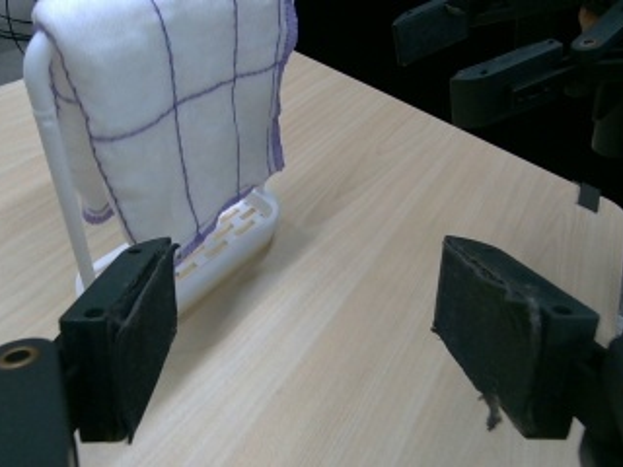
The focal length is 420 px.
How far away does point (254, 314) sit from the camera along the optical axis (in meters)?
0.297

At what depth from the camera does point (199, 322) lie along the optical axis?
0.927 feet

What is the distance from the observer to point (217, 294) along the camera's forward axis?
0.983 feet

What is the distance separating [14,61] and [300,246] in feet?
5.528

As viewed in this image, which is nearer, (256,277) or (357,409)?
(357,409)

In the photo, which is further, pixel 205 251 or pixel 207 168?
pixel 205 251

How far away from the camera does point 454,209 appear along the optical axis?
425 mm

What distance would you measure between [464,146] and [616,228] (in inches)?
6.75

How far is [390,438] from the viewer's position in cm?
26.1

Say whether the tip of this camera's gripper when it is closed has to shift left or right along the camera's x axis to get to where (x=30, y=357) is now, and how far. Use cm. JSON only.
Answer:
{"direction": "left", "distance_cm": 4.3}

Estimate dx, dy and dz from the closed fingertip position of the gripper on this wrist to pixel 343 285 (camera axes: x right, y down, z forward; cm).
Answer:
(2.5, 3.3, 21.9)

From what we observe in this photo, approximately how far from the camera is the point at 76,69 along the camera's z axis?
139 millimetres

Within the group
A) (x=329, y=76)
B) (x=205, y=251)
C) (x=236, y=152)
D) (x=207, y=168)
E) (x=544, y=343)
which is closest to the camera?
(x=544, y=343)

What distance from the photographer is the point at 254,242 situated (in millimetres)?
317

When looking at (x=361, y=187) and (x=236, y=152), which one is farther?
(x=361, y=187)

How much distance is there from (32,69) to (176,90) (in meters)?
0.056

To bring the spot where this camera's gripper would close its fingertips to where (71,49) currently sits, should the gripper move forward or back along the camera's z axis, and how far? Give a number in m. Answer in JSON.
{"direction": "forward", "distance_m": 0.021}

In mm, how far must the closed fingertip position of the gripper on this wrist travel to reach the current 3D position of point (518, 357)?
56

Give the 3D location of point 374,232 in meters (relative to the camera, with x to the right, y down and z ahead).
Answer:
(0.055, -0.001, 0.379)

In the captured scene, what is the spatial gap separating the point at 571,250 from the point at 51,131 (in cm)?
43.9

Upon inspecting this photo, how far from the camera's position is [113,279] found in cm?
7.7

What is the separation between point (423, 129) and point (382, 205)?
157mm

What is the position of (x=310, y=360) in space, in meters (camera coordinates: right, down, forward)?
(-0.001, 0.085, 0.284)

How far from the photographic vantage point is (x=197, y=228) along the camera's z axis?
0.799 feet

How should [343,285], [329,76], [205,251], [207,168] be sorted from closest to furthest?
[207,168]
[205,251]
[343,285]
[329,76]

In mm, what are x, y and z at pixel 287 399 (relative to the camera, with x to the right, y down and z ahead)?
(-16, 103, 262)

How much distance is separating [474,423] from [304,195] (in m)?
0.223
